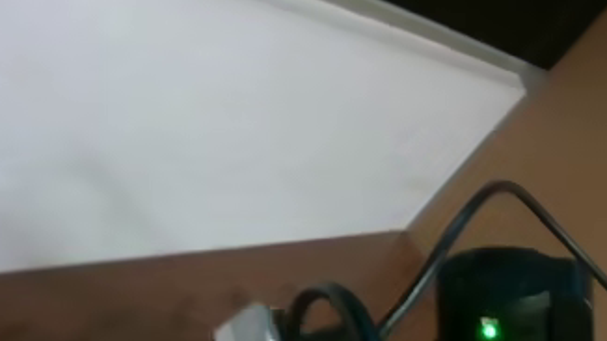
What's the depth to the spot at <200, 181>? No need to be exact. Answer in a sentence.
I'd estimate 70 cm.
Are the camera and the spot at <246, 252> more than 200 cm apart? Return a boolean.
false
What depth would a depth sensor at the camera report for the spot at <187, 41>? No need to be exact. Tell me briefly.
About 54 cm.
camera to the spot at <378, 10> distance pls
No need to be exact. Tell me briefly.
Estimated at 68 cm.
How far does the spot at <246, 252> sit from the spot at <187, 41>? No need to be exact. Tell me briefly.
About 39 cm.
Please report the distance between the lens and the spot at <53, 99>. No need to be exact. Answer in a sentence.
The camera is 52 cm from the spot at <53, 99>.
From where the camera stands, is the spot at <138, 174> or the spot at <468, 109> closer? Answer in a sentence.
The spot at <138, 174> sits closer.
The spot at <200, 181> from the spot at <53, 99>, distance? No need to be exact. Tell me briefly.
Estimated: 21 cm.
